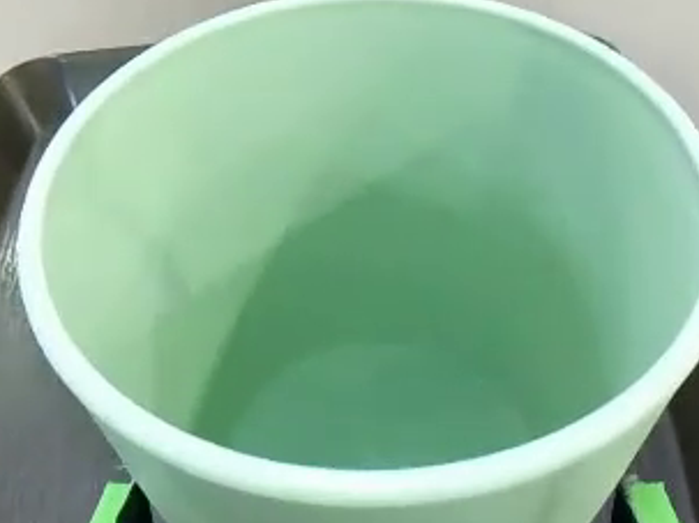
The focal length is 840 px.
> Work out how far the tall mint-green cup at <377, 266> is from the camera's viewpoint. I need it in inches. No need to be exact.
6 inches
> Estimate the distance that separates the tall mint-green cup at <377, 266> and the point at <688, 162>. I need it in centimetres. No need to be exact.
6 centimetres
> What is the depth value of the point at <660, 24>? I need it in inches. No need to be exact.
16 inches
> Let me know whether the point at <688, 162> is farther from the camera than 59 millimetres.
Yes
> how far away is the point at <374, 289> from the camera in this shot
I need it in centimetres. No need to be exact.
15 centimetres
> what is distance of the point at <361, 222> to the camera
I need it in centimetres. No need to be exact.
14 centimetres
